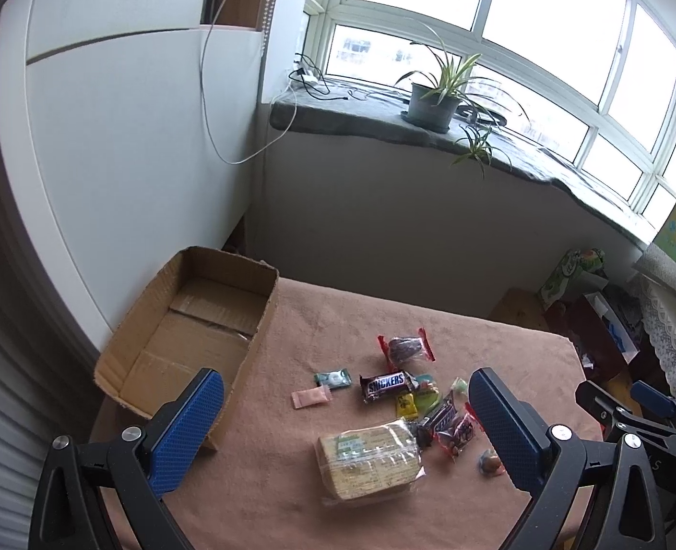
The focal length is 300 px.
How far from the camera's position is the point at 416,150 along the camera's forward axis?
70.1 cm

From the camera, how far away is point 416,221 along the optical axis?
84.8 centimetres

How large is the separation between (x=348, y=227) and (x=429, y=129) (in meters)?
0.38

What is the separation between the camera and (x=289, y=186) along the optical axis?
817 mm

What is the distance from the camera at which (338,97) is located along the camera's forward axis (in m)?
0.81

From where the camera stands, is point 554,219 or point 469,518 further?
point 554,219

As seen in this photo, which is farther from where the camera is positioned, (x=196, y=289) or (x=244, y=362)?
(x=196, y=289)

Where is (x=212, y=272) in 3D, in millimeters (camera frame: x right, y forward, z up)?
(-199, 441, 5)

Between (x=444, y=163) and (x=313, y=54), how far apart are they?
915mm

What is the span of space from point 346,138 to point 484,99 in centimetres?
98.8

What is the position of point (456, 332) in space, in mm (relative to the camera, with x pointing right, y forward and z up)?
(201, 464, -96)

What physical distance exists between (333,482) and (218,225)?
1.937 feet

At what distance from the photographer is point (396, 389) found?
36.0cm

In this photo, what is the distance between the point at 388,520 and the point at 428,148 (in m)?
0.77

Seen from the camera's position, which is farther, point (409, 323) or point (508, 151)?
point (508, 151)

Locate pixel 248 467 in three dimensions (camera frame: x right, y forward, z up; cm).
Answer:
(-10.1, 26.7, -21.3)

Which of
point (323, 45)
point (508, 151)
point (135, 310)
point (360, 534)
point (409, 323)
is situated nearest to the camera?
point (360, 534)

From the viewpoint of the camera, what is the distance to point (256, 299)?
439mm

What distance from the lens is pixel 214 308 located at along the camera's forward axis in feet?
1.35

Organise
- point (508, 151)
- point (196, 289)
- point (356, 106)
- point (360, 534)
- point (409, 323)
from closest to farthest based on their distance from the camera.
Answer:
point (360, 534) → point (196, 289) → point (409, 323) → point (356, 106) → point (508, 151)

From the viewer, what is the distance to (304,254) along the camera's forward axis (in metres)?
0.98

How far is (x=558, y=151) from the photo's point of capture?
1.25 meters

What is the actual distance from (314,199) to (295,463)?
703 millimetres
